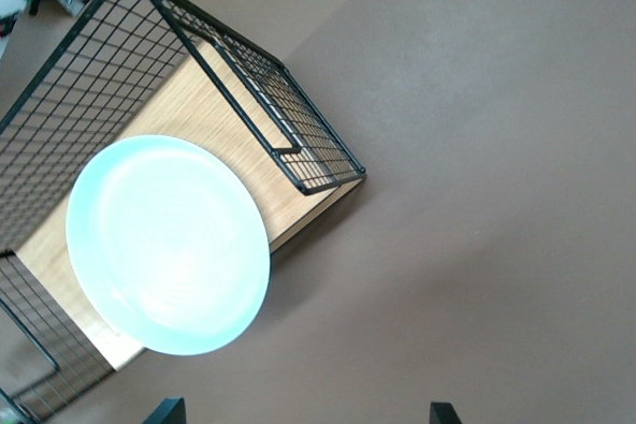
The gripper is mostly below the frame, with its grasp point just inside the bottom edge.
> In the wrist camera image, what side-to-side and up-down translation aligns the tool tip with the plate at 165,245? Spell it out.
left by fourteen centimetres / up by five centimetres
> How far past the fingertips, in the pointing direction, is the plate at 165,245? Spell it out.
twenty-one centimetres
